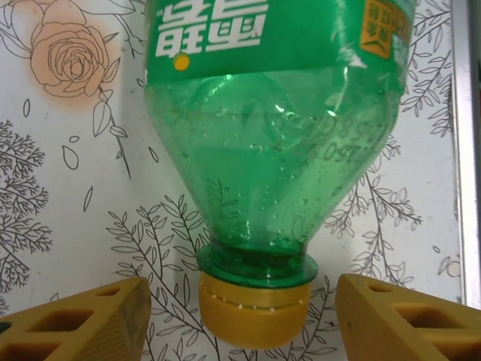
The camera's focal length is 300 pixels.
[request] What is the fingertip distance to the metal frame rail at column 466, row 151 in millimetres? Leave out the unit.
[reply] 94
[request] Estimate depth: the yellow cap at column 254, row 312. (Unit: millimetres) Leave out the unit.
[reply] 70
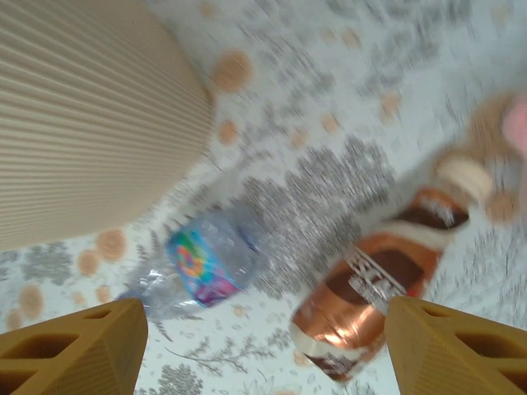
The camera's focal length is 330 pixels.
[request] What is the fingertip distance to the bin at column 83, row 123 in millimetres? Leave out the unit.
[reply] 149
